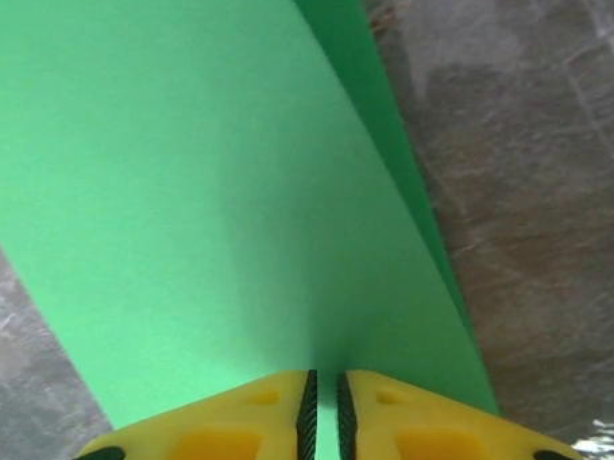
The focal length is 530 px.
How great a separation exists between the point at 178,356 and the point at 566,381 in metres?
0.069

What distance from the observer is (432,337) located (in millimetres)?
77

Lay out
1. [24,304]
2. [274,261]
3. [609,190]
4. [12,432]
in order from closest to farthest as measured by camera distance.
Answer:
[609,190] < [274,261] < [24,304] < [12,432]

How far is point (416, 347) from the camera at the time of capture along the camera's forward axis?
0.079m

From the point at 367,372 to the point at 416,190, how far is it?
0.112ft

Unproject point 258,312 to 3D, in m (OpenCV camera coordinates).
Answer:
(-0.008, 0.014, 0.089)

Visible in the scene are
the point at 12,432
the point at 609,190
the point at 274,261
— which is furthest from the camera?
the point at 12,432

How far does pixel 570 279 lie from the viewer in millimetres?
66

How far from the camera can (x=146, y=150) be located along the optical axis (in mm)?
83

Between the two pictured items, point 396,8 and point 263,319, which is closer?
point 396,8

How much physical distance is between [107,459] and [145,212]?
0.039 meters

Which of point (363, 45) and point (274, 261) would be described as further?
point (274, 261)

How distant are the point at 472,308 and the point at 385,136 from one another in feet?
0.093

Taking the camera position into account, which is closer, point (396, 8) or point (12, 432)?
point (396, 8)

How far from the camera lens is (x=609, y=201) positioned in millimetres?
60

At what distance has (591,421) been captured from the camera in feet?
0.246

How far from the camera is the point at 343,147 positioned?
0.223ft

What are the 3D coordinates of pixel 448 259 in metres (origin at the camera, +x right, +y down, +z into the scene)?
(0.020, 0.004, 0.073)

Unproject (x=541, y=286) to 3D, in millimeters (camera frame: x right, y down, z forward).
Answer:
(31, 7, 69)

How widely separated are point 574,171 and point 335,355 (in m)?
0.046

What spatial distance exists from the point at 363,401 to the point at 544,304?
0.029 metres

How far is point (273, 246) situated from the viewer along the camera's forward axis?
0.265 feet

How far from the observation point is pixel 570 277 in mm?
66
